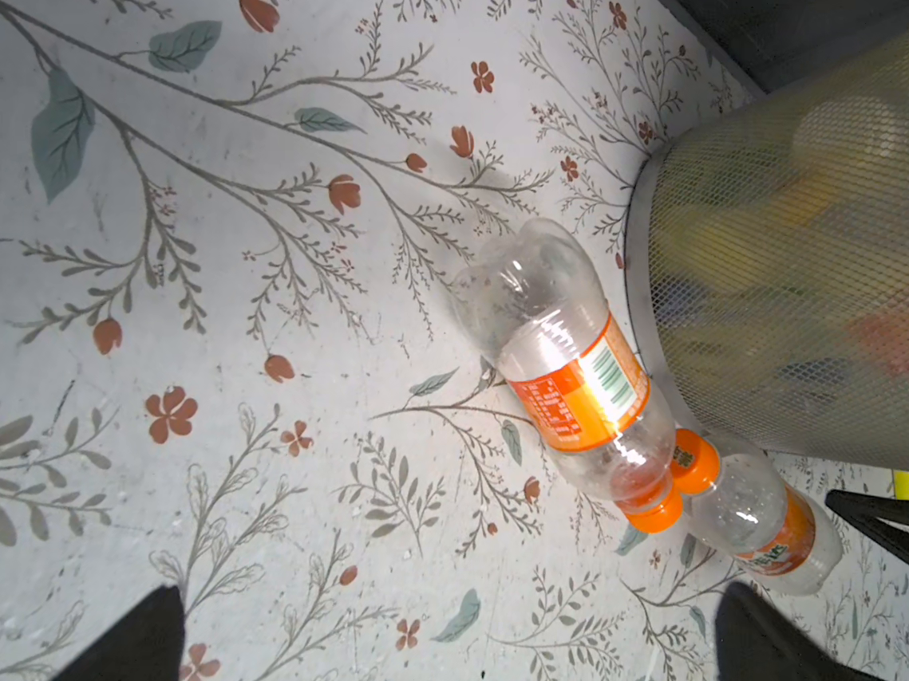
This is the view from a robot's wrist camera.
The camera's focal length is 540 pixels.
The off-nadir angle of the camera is 37°.
